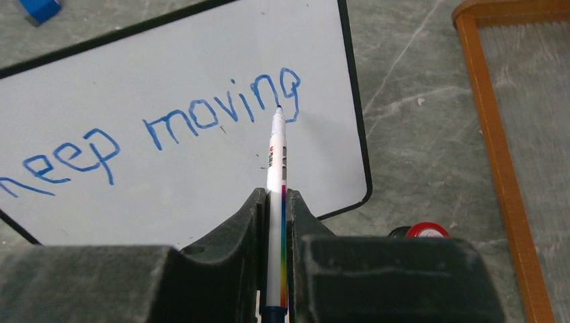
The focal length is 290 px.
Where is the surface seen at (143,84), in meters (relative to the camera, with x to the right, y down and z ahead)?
(-0.098, -0.050, 0.193)

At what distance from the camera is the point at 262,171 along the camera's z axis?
0.25 m

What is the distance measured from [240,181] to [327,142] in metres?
0.08

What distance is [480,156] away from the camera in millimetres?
326

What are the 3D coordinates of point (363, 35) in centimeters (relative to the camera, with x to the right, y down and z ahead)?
(9.9, -16.7, 39.0)

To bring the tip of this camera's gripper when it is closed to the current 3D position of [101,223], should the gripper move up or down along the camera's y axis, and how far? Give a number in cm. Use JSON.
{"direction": "down", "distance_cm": 3.6}

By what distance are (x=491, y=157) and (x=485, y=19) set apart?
18.8cm

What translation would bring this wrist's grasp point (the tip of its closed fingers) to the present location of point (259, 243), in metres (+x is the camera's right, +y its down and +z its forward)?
(-0.006, 0.012, -0.041)

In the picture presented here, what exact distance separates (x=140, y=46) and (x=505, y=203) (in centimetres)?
34.3

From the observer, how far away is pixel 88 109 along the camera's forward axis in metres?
0.20

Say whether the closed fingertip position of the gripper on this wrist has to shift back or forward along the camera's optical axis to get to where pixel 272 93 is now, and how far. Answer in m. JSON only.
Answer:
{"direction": "forward", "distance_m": 0.063}

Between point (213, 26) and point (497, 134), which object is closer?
point (213, 26)

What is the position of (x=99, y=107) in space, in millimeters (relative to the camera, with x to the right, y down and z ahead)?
(-130, -36, 197)

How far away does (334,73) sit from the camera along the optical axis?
0.689 feet

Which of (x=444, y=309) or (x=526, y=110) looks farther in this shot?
(x=526, y=110)

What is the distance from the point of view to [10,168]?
0.692 feet

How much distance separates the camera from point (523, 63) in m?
0.36

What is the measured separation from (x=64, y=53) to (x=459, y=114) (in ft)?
1.24

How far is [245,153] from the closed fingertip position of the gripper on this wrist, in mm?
94

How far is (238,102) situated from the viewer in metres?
0.21

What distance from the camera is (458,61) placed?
1.199ft

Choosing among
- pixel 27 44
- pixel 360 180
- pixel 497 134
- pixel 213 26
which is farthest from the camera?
pixel 27 44

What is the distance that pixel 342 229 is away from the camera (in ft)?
1.03

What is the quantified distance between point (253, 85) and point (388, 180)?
196 mm

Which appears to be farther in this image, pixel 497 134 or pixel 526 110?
pixel 526 110

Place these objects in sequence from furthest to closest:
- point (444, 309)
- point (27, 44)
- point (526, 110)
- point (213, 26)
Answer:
1. point (27, 44)
2. point (526, 110)
3. point (213, 26)
4. point (444, 309)

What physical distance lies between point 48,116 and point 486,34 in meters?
0.47
